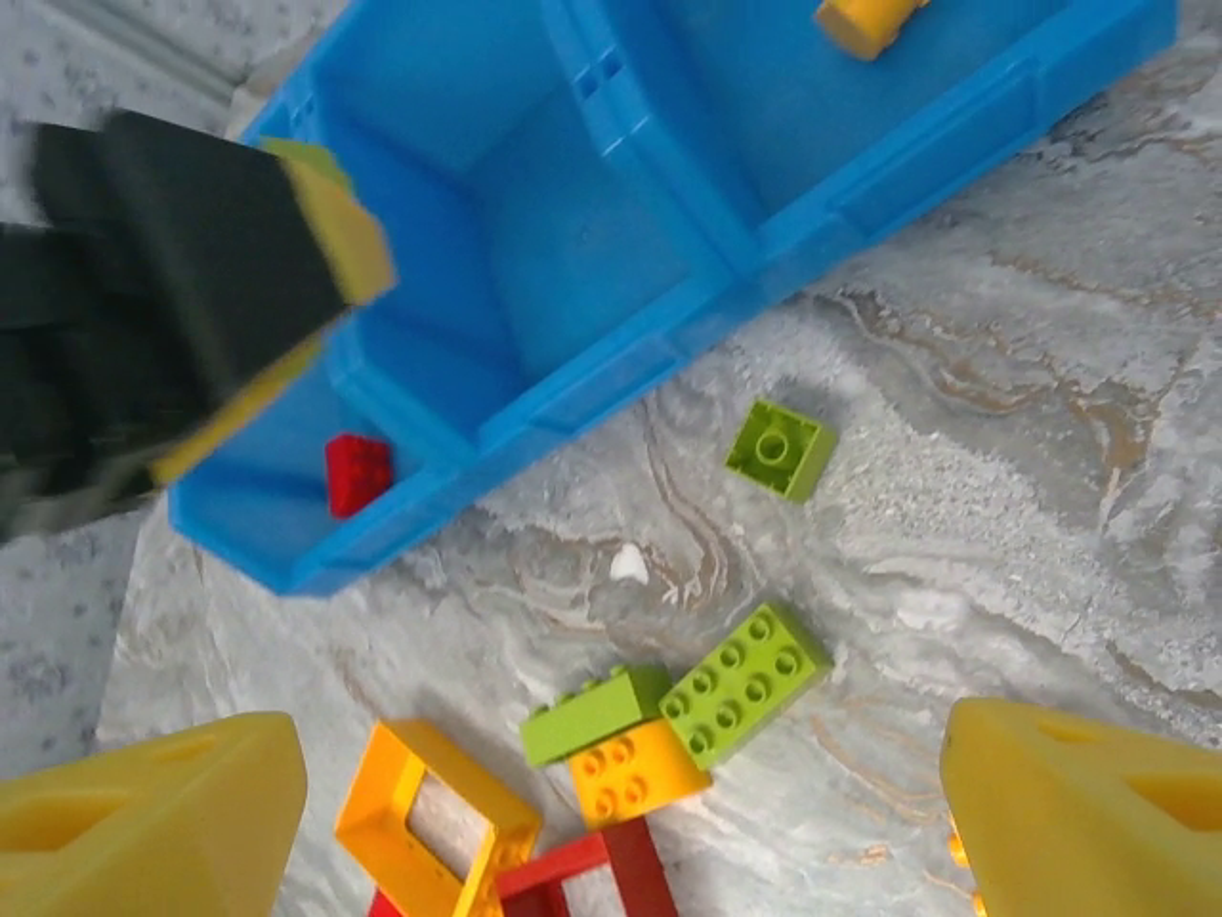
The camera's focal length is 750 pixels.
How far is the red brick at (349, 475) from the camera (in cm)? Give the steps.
True span ≈ 3.7 cm
Opposite edges: (326, 477), (391, 473)
Apparent span = √((391 - 326)² + (477 - 473)²) = 65 px
Depth = focal length · true span / apparent span = 750 · 3.7 / 65 = 42.7 cm
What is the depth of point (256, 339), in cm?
14.6
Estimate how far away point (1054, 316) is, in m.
0.264
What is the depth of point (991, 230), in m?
0.282
